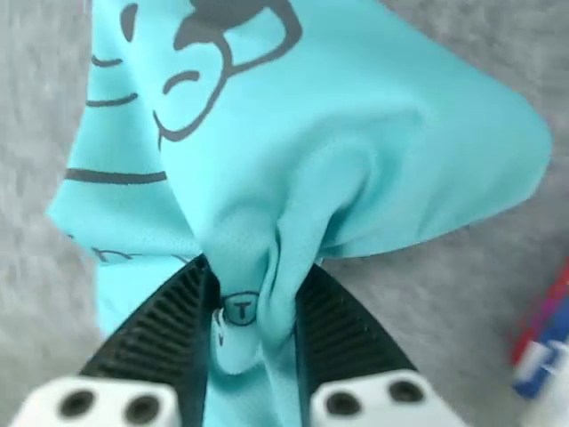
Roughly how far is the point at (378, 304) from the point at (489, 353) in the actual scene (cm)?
Approximately 7.0 cm.

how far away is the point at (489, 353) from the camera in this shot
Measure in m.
I'd estimate 0.221 m.

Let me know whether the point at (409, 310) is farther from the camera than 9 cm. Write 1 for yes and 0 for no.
1

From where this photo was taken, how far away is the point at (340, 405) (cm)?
Close to 7.6 cm.

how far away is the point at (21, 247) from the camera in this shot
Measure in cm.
Roughly 21.1 cm.

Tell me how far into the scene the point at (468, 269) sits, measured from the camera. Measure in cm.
It's 20.0 cm away.

